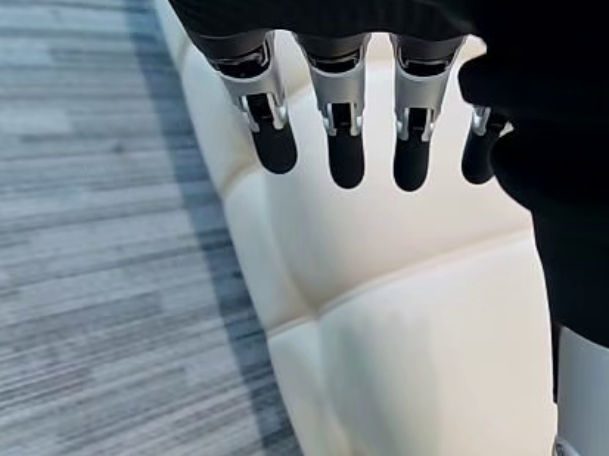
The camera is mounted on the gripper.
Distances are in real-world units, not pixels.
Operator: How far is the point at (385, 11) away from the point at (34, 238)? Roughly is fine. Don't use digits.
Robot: sixty-two centimetres
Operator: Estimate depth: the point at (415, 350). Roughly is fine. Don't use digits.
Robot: thirty-three centimetres
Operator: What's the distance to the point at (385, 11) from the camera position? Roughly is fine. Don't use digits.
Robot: eight centimetres
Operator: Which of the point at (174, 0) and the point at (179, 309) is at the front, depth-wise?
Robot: the point at (174, 0)
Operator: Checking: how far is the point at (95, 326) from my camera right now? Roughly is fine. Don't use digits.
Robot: fifty-nine centimetres
